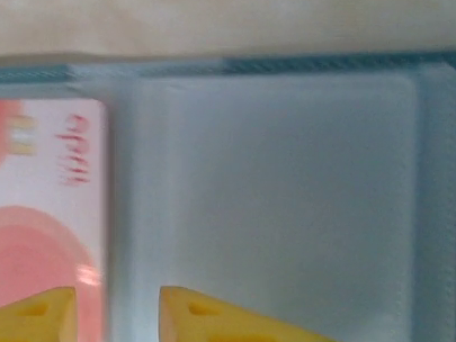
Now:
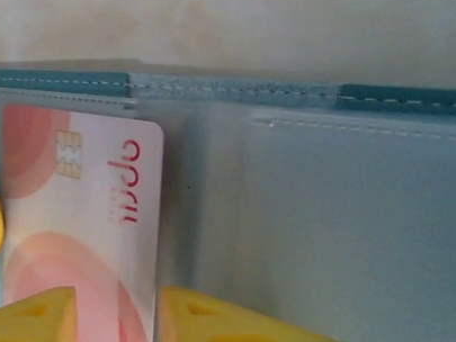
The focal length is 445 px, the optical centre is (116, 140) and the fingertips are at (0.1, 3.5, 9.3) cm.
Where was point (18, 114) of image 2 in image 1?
out of view
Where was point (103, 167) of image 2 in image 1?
[52, 141]
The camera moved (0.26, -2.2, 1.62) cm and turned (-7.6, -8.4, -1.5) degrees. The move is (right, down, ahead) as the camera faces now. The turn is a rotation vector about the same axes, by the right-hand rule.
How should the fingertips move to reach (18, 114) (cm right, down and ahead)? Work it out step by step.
Same point in image 1: out of view, so can't triangulate
Depth: about 12.1 cm
Right of the camera = (x - centre x) * depth / focal length = (18 - 116) * 12.1 / 445 = -2.7 cm
Down from the camera = (y - centre y) * depth / focal length = (114 - 140) * 12.1 / 445 = -0.7 cm
From the fingertips = (right, down, depth) - fingertips = (-2.7, -0.7, 12.1) - (0.1, 3.5, 9.3) = (-2.8, -4.2, 2.8) cm
If I closed now, would that point be between the fingertips? no
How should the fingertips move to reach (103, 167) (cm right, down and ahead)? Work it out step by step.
Same point in image 1: (52, 141)
Lens distortion: small
Corrected for the turn = (52, 141) rotated by (7.6, 8.4, 1.5) degrees = (118, 81)
Shift in y = 81 - 167 = -86 px
Pixels from centre = 81 - 140 = -59 px
Depth = (focal length * move down - pixels from centre * move ahead) / shift = (445 * (-2.2) - (-59) * 1.62) / (-86) = (-979 - (-95.58)) / (-86) = -883.42 / (-86) = 10.3 cm
Right of the camera = (x - centre x) * depth / focal length = (103 - 116) * 10.3 / 445 = -0.3 cm
Down from the camera = (y - centre y) * depth / focal length = (167 - 140) * 10.3 / 445 = 0.6 cm
From the fingertips = (right, down, depth) - fingertips = (-0.3, 0.6, 10.3) - (0.1, 3.5, 9.3) = (-0.4, -2.9, 1.0) cm
If I closed now, would that point be between the fingertips? no
